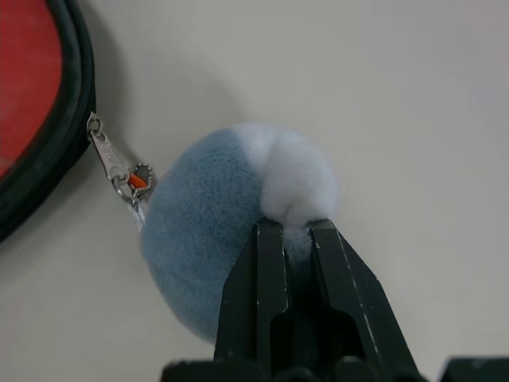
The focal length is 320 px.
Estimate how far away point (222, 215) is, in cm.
9.3
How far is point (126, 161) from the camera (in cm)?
14.0
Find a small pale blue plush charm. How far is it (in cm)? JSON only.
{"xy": [248, 173], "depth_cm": 9.3}
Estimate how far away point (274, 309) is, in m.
0.061
